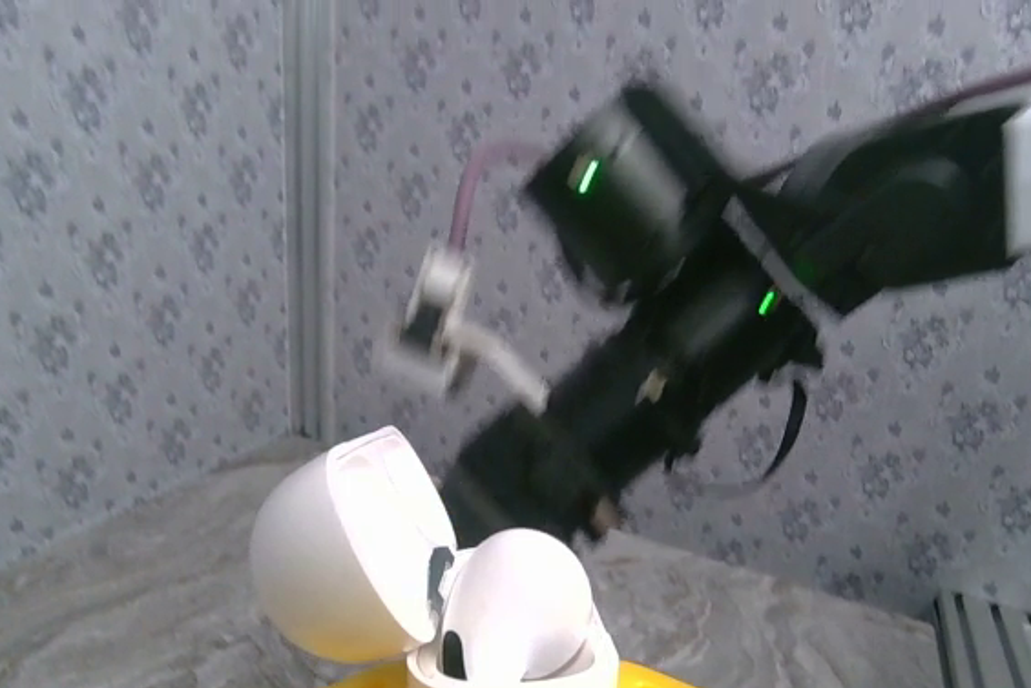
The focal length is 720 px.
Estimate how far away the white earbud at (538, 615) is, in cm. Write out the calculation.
Actual size: about 1.5 cm
Endpoints: (449, 592), (588, 629)
Apparent size = sqrt((588 - 449)^2 + (629 - 592)^2) = 144 px
Depth = focal length * actual size / apparent size = 720 * 1.5 / 144 = 7.5 cm
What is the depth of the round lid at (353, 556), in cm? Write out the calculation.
Actual size: about 2.0 cm
Endpoints: (313, 461), (394, 655)
Apparent size = sqrt((394 - 313)^2 + (655 - 461)^2) = 210 px
Depth = focal length * actual size / apparent size = 720 * 2.0 / 210 = 6.9 cm
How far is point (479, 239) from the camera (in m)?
0.77
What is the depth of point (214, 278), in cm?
74.8
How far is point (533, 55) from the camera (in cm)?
68.7
